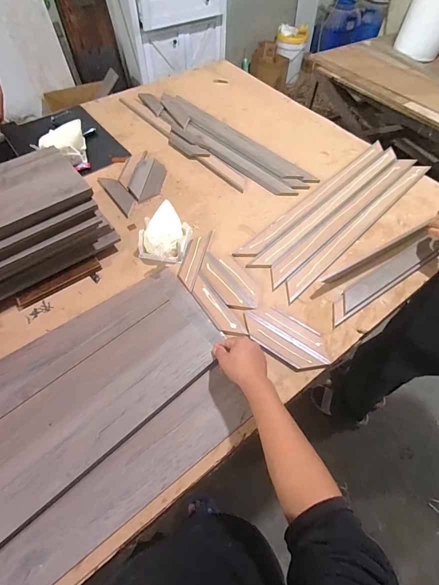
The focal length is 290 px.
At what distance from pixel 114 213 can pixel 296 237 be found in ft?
1.598

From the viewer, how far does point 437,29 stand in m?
1.590

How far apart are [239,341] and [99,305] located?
1.065ft

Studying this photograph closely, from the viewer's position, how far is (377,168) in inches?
34.27

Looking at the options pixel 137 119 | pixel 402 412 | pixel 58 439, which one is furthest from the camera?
pixel 402 412

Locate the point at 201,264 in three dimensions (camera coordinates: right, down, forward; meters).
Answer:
(-0.042, -0.065, 0.686)

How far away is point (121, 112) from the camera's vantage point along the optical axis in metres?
1.042

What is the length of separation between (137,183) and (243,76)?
0.689 meters

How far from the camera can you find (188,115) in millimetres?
1006

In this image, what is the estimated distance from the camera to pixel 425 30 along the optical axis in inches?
63.97

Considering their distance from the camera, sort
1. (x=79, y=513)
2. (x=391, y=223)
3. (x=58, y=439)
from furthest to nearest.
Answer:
(x=391, y=223) > (x=58, y=439) > (x=79, y=513)

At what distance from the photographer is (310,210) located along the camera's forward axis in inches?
30.82

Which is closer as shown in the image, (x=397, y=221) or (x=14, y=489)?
(x=14, y=489)

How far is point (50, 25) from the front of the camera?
1903 millimetres

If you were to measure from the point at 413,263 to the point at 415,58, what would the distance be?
5.902 ft

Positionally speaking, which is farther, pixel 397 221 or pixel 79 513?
pixel 397 221

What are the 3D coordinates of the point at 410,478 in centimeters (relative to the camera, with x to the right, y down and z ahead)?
(74.9, 72.8, 114.7)

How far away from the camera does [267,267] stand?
68.2 centimetres

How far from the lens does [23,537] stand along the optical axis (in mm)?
414

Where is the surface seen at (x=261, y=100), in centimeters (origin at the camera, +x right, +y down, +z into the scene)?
(15.5, -70.2, 107.1)

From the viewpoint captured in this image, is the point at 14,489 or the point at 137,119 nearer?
the point at 14,489

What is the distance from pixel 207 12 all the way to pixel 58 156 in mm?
2055

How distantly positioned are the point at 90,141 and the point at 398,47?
6.452 feet
